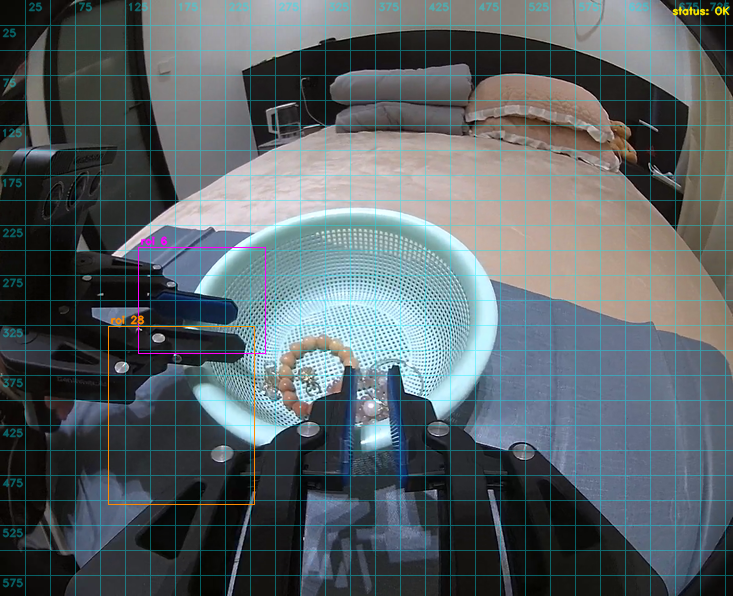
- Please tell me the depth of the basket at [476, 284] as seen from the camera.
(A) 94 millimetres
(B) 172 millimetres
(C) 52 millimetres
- (B) 172 millimetres
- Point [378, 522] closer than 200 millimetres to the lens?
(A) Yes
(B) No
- (A) Yes
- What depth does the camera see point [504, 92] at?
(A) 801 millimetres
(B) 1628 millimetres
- (A) 801 millimetres
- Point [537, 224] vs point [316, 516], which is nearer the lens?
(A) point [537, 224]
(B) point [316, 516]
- (B) point [316, 516]
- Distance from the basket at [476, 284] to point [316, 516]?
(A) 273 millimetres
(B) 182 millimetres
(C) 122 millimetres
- (B) 182 millimetres
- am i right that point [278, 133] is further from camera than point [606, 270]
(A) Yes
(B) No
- (A) Yes
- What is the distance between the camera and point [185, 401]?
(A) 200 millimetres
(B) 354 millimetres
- (A) 200 millimetres
